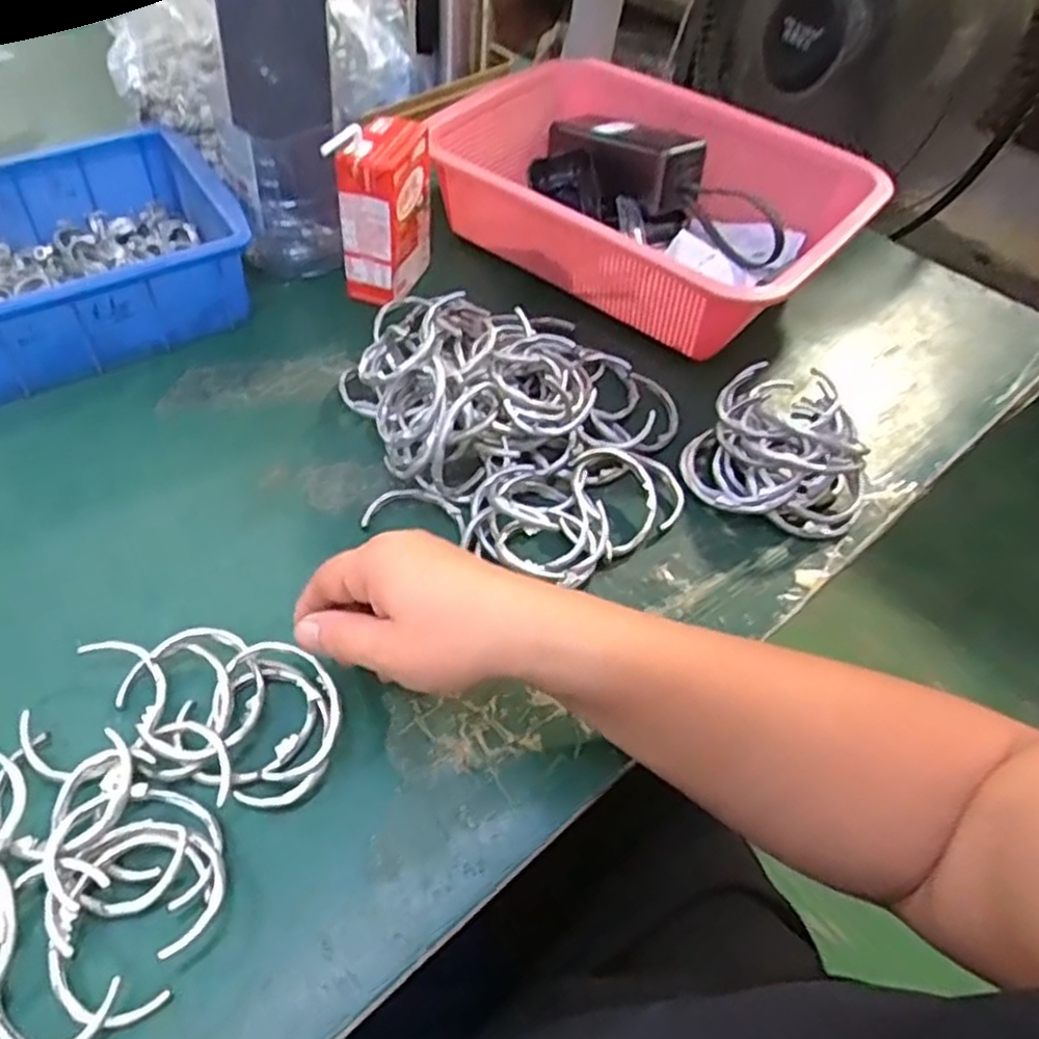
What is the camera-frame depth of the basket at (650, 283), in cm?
56.7
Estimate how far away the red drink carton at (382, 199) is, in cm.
52.8
